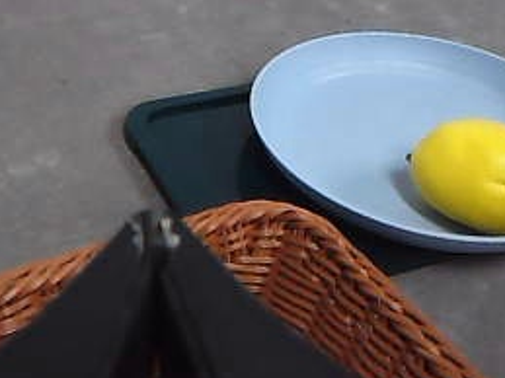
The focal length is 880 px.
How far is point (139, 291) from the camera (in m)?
0.108
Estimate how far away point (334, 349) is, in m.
0.371
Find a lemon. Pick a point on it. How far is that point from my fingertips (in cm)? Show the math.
Where the fingertips would meet: at (154, 240), depth ~ 13.3 cm
Lemon: at (484, 172), depth ~ 44.3 cm
Ahead = object depth - fingertip depth = 44.3 - 13.3 = 31.0 cm
Right of the fingertips ~ 16.4 cm
Down from the fingertips ~ 2.8 cm
Distance = sqrt(ahead**2 + right**2 + down**2) = sqrt(31.0**2 + 16.4**2 + 2.8**2) = 35.2 cm
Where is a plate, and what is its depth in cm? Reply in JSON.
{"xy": [342, 104], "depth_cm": 56.7}
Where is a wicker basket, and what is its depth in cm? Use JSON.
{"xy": [285, 254], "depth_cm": 39.0}
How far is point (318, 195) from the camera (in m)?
0.456
